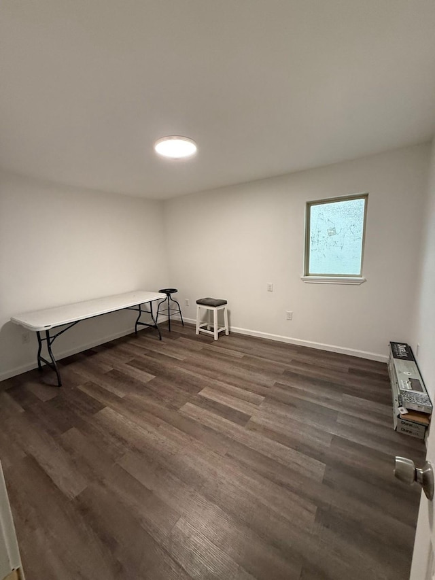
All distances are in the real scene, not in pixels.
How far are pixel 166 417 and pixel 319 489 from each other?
1.21m

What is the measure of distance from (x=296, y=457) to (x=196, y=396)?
3.30ft

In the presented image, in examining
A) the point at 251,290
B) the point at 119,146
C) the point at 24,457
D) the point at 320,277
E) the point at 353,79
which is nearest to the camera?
the point at 353,79

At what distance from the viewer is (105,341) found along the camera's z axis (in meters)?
3.66

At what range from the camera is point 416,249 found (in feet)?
7.86

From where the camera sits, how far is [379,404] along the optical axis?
81.4 inches

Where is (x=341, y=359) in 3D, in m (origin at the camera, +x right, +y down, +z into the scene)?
(1.52, 0.85, 2.86)

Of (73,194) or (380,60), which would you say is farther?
(73,194)

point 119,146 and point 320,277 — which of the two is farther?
point 320,277

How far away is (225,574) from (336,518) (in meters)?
0.63

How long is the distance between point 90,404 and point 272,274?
263 cm

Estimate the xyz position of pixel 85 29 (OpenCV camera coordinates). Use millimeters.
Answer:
(-564, -1116, 1001)

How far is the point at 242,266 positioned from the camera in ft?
11.9

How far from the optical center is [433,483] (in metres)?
0.51

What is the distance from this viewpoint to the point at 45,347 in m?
2.99

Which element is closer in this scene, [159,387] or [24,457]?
[24,457]

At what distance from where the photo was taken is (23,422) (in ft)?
6.51

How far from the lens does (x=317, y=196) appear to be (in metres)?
2.88

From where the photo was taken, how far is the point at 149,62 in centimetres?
118

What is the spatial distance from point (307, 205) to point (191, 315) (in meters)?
2.74

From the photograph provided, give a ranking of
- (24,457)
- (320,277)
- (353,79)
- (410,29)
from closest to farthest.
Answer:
(410,29), (353,79), (24,457), (320,277)

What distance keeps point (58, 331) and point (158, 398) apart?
5.81ft

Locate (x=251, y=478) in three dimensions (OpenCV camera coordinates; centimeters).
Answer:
(21, 117, 145)
